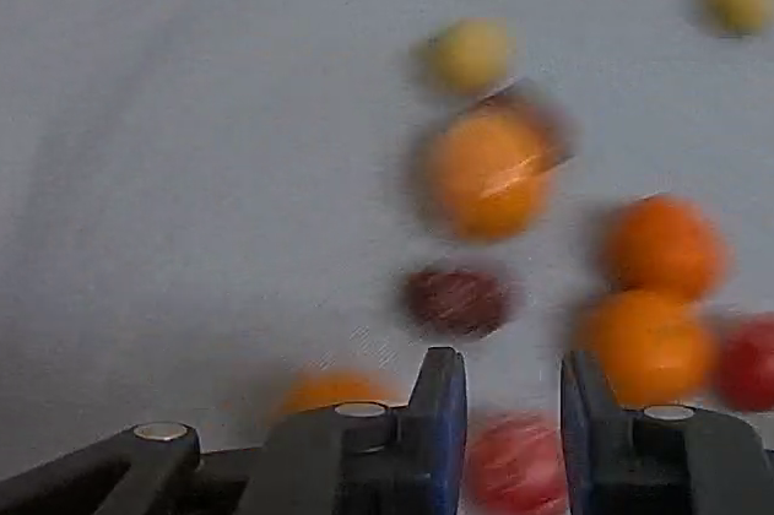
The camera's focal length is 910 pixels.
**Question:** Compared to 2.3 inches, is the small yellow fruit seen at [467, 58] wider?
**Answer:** no

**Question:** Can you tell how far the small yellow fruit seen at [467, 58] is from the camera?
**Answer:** 12.4 inches

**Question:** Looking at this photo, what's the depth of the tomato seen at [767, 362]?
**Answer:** 11.0 inches

